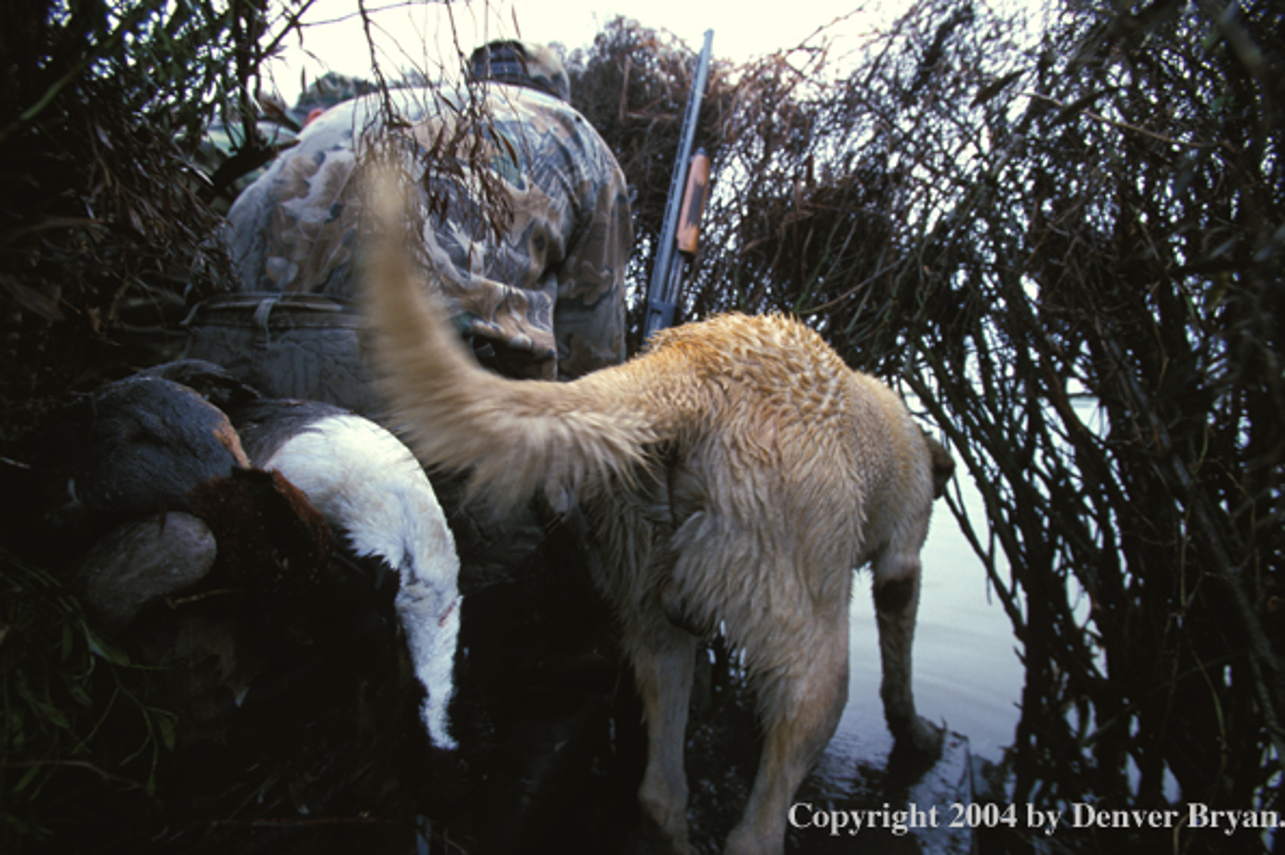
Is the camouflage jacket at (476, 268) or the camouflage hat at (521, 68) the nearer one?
The camouflage jacket, I think.
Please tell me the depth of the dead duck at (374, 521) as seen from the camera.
0.697 m from the camera.
